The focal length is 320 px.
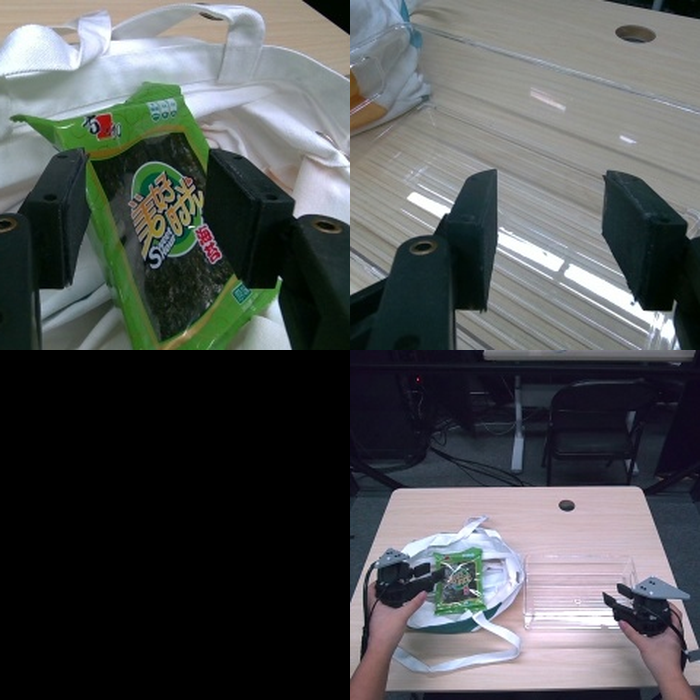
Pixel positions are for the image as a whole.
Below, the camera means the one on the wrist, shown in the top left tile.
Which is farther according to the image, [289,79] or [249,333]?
[289,79]

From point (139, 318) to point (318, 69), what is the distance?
0.188 metres

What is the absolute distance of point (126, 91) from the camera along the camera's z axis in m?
0.203

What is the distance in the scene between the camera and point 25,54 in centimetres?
13.3

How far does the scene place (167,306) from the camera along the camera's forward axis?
0.470ft

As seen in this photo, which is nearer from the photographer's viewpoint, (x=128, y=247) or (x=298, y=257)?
(x=298, y=257)

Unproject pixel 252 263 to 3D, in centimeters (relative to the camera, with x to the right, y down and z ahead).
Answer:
(2.0, 2.3, 8.8)

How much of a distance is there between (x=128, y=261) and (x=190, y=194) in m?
0.059

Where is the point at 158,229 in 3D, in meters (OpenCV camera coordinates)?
(-0.009, 0.027, 0.157)

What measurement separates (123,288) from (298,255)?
8.1cm

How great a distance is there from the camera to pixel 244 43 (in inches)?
8.50

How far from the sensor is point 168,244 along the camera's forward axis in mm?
158

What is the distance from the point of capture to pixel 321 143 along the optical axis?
0.226m

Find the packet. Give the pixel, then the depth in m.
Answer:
(161, 219), 0.160 m

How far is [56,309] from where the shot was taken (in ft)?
0.501

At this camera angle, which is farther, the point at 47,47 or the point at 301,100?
the point at 301,100

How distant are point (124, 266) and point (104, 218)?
0.023 m

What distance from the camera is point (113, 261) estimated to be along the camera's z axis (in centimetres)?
13.2
